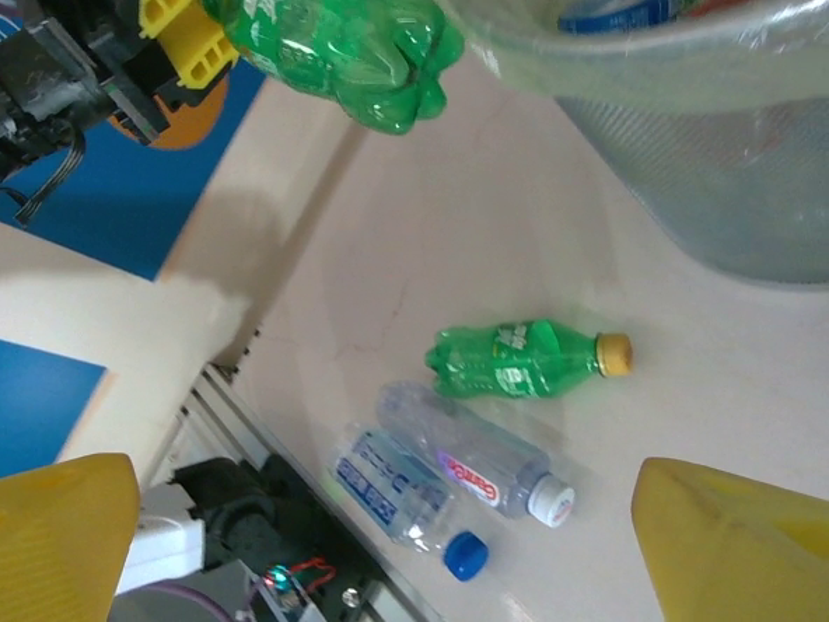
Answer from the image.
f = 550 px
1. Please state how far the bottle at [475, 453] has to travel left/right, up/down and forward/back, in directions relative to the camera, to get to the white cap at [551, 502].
45 mm right, 22 mm down, 39 mm back
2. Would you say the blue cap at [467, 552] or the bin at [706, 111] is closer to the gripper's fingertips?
the bin
